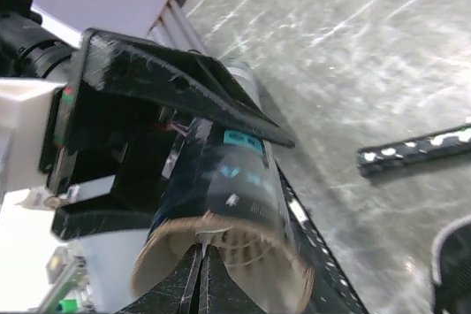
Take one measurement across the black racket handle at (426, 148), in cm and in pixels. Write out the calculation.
True size ≈ 2.2 cm
Edges: (423, 135), (429, 160)
Size in the image = √((429 - 423)² + (160 - 135)²) = 26 px
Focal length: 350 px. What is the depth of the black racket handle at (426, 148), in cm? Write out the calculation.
Distance = focal length × true size / size in the image = 350 × 2.2 / 26 = 29.6 cm
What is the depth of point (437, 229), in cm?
29.9
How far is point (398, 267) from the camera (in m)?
0.318
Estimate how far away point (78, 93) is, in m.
0.163
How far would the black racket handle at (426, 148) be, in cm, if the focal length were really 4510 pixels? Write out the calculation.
Distance = focal length × true size / size in the image = 4510 × 2.2 / 26 = 381.6 cm
